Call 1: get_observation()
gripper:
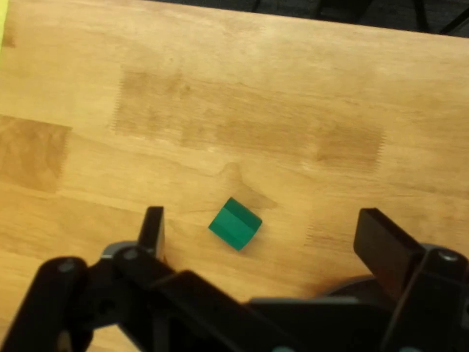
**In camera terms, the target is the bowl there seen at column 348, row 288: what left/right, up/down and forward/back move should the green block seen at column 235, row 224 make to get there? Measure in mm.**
110 millimeters to the right, 63 millimeters down and 11 millimeters forward

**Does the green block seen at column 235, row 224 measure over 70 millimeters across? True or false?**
False

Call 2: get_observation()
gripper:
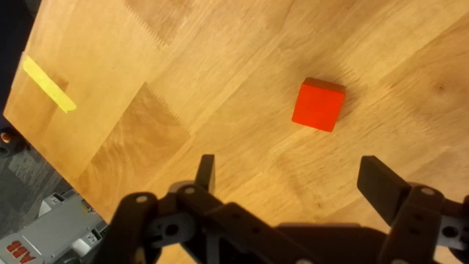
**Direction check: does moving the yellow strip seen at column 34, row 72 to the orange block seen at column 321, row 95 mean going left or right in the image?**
Right

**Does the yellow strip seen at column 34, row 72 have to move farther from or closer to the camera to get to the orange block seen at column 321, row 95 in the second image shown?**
Closer

